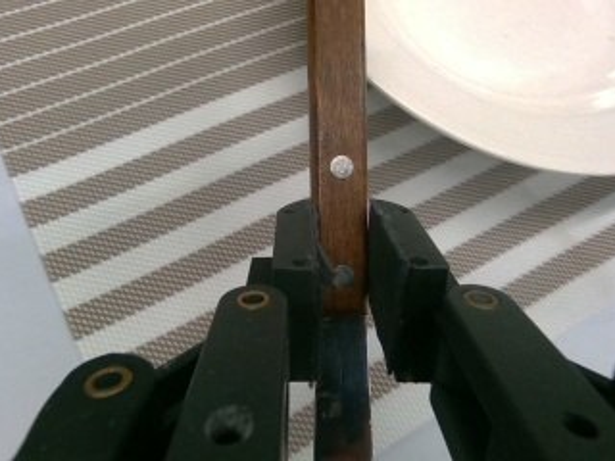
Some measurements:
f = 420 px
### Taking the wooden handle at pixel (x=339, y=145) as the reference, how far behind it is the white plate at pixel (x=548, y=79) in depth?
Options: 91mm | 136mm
91mm

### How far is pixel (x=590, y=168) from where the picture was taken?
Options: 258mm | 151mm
151mm

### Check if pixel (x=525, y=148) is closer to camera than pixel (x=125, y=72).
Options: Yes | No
Yes

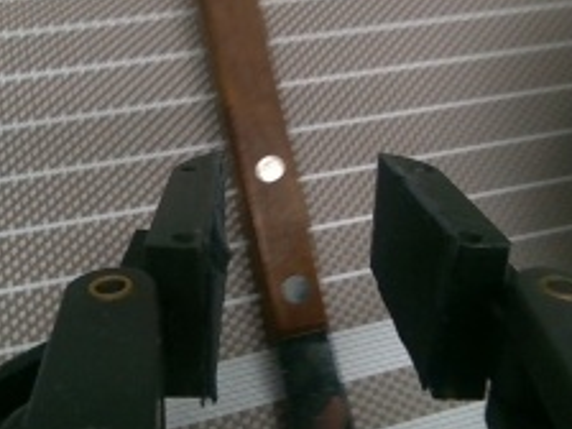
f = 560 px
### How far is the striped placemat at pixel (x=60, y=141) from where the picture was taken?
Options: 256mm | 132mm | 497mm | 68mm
132mm

